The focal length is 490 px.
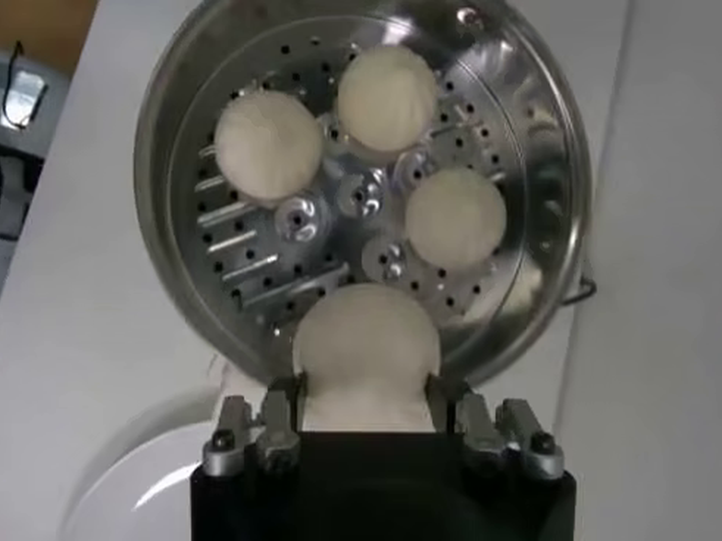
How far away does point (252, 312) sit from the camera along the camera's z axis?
0.352 meters

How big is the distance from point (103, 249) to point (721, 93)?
76.4 cm

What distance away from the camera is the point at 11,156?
896 millimetres

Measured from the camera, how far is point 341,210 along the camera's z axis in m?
0.370

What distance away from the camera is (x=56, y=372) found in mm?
454

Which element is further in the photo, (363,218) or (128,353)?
(128,353)

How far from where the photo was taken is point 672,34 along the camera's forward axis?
63.3cm

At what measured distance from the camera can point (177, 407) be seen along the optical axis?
0.475 m

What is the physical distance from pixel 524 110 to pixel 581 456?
396 mm

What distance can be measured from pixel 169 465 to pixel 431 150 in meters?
0.370

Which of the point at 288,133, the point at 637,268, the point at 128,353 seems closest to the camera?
the point at 288,133

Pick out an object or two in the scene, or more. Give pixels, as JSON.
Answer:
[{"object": "held baozi", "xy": [365, 353]}]

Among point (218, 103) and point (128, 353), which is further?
point (128, 353)

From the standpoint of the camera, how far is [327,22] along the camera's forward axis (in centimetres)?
37.3

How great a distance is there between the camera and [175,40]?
286mm

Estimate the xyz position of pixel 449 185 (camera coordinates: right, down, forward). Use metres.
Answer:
(0.063, -0.060, 0.352)

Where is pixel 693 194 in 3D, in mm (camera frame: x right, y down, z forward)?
(410, -93, 613)

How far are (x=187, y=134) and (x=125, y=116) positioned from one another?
0.198 m
